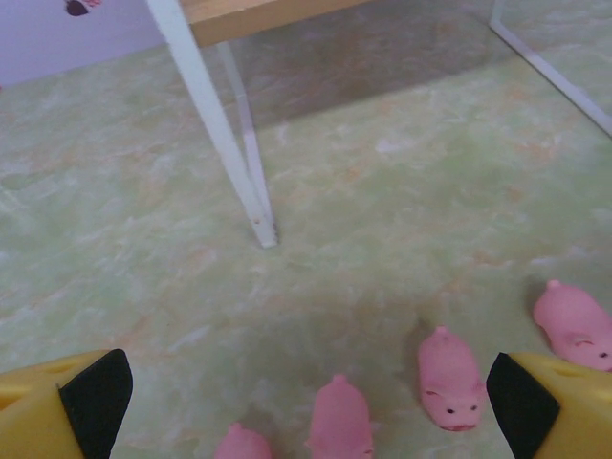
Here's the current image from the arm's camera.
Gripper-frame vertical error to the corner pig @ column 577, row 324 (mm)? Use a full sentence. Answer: In the end effector's frame, the vertical correction needed to align with the corner pig @ column 577, row 324 is 63 millimeters down.
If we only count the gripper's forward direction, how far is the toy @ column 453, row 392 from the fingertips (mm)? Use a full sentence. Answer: The remaining forward travel before the fingers are even with the toy @ column 453, row 392 is 52 millimeters.
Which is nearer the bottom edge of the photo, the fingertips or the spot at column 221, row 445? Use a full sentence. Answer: The spot at column 221, row 445 is closer to the bottom edge than the fingertips.
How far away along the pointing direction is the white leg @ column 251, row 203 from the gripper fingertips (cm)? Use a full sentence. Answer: Depth-wise, along the approach, the white leg @ column 251, row 203 lies in front of the fingers by 14.6 centimeters.
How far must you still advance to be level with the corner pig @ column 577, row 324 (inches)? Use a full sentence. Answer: For the fingertips to be even with the corner pig @ column 577, row 324, the arm must advance 3.0 inches.
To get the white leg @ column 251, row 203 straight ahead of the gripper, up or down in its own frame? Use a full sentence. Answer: In the gripper's own frame, pointing straight at the white leg @ column 251, row 203 requires the gripper to move down.
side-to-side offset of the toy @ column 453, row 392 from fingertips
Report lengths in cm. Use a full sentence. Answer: The arm's lateral step to align the jaws with the toy @ column 453, row 392 is 7.0 centimeters right.
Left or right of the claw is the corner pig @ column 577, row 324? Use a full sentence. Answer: To bring the tool in line with the corner pig @ column 577, row 324, nudge it right.
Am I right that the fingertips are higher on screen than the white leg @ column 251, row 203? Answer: No.
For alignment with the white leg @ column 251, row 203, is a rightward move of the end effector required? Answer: No
